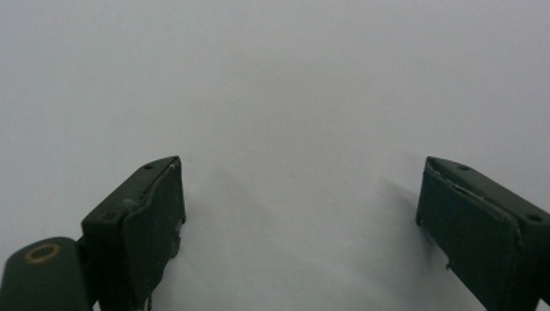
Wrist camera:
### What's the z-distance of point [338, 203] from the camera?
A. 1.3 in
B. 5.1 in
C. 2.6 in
B.

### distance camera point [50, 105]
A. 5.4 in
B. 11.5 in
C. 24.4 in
A.

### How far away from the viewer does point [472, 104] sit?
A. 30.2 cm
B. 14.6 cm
B.

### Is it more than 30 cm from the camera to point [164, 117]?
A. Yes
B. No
B.

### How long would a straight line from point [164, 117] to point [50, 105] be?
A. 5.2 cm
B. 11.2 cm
A.

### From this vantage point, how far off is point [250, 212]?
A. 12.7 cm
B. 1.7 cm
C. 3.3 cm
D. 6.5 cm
A.

